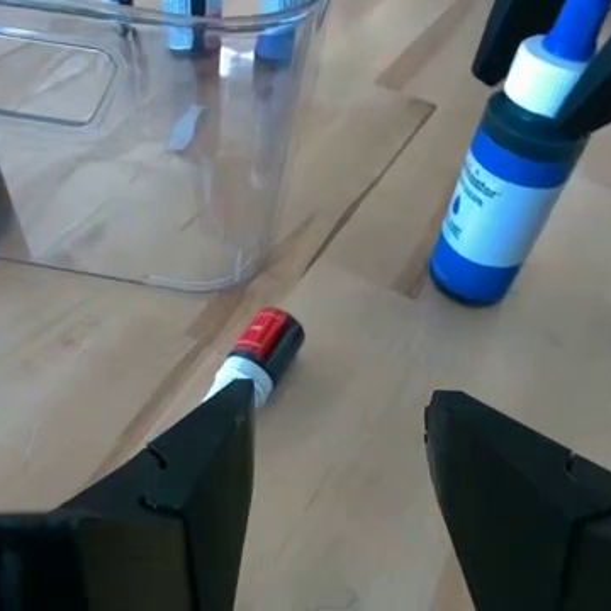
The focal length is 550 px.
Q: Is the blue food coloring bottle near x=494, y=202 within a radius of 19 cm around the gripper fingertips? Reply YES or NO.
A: YES
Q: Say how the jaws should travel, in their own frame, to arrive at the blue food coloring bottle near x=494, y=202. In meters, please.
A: Right 0.057 m, up 0.026 m, forward 0.092 m
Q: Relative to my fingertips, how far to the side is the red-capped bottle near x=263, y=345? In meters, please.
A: Left 0.021 m
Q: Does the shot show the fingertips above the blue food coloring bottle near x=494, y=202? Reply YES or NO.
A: NO
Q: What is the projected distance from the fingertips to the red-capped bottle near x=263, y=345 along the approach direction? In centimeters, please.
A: 6.7 cm
